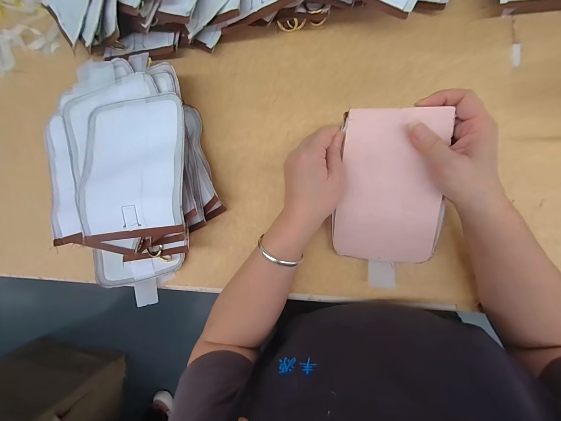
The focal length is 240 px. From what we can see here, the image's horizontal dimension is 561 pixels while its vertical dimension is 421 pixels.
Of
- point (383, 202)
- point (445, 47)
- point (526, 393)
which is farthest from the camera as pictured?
point (445, 47)

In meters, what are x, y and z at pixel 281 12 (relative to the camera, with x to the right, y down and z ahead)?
(0.002, -0.260, 0.320)

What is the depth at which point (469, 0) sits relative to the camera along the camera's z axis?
32.3cm

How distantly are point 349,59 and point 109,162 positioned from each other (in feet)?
1.13

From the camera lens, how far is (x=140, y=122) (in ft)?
1.03

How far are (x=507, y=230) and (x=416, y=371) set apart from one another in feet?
0.54

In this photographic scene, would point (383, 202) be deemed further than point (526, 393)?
Yes

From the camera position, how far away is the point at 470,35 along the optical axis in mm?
321

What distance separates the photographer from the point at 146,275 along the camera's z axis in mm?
356

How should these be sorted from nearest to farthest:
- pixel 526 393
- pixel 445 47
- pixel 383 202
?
pixel 526 393 < pixel 383 202 < pixel 445 47

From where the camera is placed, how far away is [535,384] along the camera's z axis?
0.651ft

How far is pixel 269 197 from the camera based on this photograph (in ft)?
1.15

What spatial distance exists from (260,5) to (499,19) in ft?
1.02

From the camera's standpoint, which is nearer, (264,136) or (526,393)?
(526,393)

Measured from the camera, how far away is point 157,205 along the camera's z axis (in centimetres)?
29.1

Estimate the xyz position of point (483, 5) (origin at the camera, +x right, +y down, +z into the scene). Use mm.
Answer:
(267, -269, 320)

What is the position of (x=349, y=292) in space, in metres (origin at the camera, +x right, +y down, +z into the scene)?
(0.092, 0.109, 0.326)

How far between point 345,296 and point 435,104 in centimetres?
24.7

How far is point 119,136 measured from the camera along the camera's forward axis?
31.2 centimetres

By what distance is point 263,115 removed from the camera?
1.167 ft

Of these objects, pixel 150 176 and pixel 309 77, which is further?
pixel 309 77

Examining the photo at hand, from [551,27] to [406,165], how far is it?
0.928 feet

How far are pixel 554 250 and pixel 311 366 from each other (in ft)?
1.08
